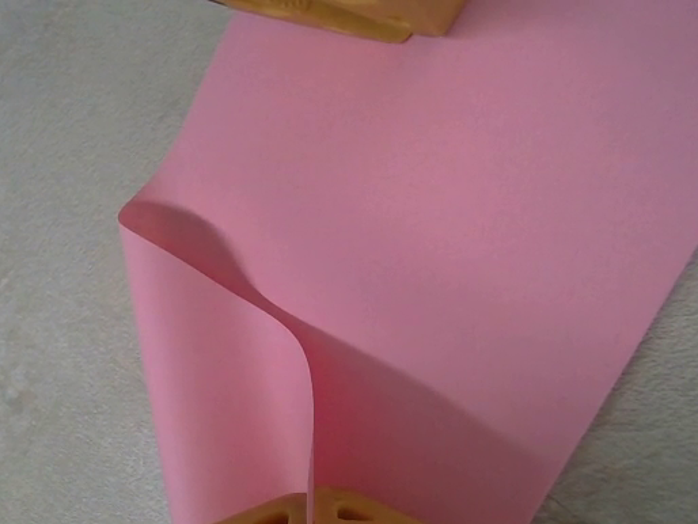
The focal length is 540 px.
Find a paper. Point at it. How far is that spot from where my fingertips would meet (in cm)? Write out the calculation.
Where the fingertips would meet: at (315, 515), depth ≈ 9.4 cm
Paper: at (451, 259), depth ≈ 8.8 cm
Forward = object depth − fingertip depth = 8.8 − 9.4 = -0.6 cm
Right of the fingertips ≈ 2.2 cm
Down from the fingertips ≈ -4.4 cm
Distance = √(forward² + right² + down²) = √((-0.6)² + 2.2² + (-4.4)²) = 5.0 cm
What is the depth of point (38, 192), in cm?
13.6
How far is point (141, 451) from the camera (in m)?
0.11
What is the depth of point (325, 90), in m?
0.10
